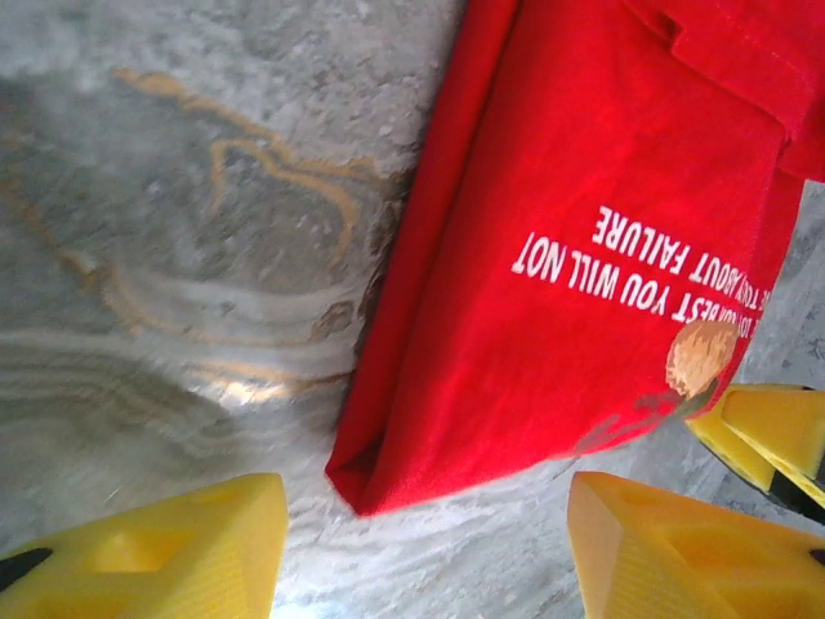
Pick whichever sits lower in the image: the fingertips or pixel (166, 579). pixel (166, 579)
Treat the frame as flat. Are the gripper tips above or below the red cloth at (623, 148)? below
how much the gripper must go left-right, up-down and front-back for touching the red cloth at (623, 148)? right: 4.5 centimeters, up: 5.5 centimeters, forward: 5.2 centimeters
